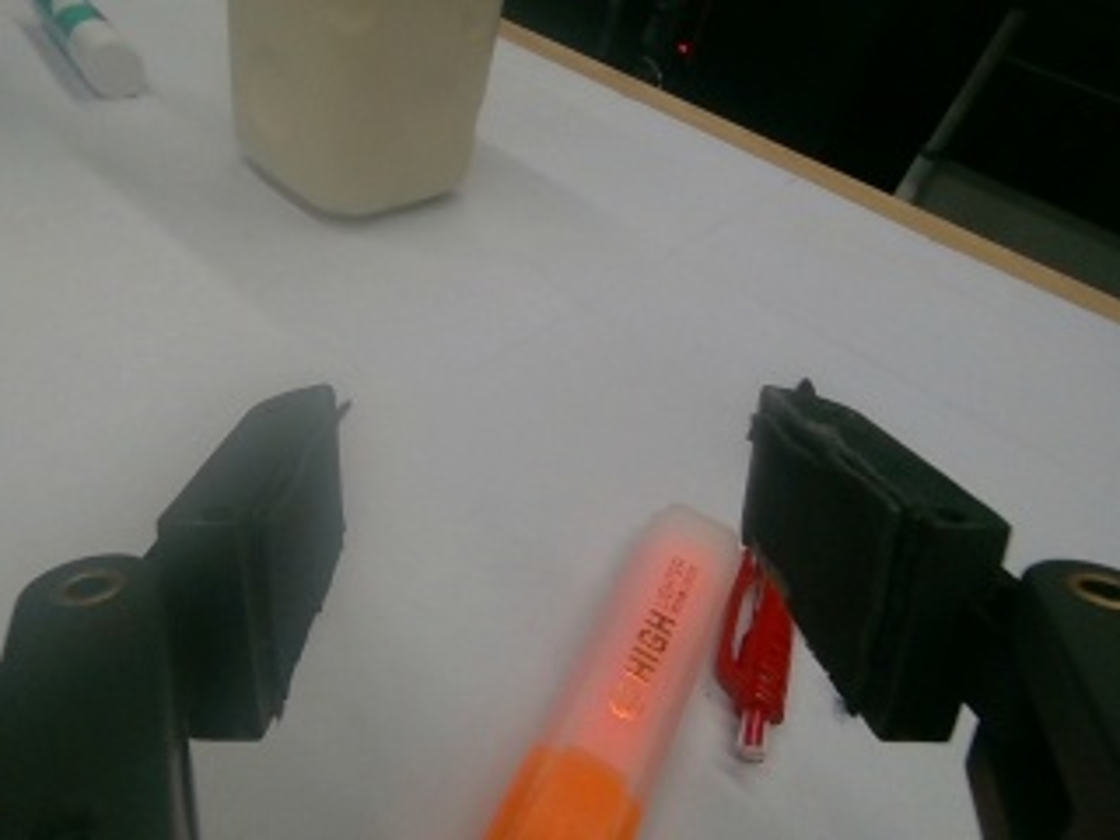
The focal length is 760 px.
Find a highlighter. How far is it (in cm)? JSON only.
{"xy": [586, 775], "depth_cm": 14.1}
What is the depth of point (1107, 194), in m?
1.34
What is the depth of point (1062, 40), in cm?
126.9
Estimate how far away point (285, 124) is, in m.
0.28
